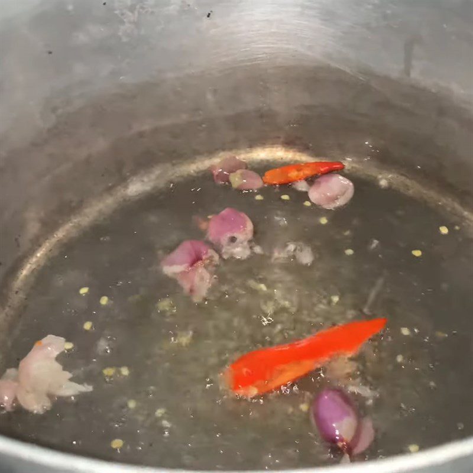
Query: Determine the distance from the orange chili pepper @ (x=297, y=358) to the pink shallot piece @ (x=191, y=267). Tell me briefly.
Result: 6.6 cm or so.
Query: Distance of the pink shallot piece @ (x=191, y=267) from the lens? Tell me briefly.
Result: The pink shallot piece @ (x=191, y=267) sits about 40.6 cm away.
Query: camera to the sliced shallot @ (x=341, y=421) distance pls
Tell me briefly.
Result: 35.5 cm.
Query: For the orange chili pepper @ (x=297, y=358) and the surface at (x=359, y=153), which is farther from the camera? Tell me briefly.
Result: It's the surface at (x=359, y=153).
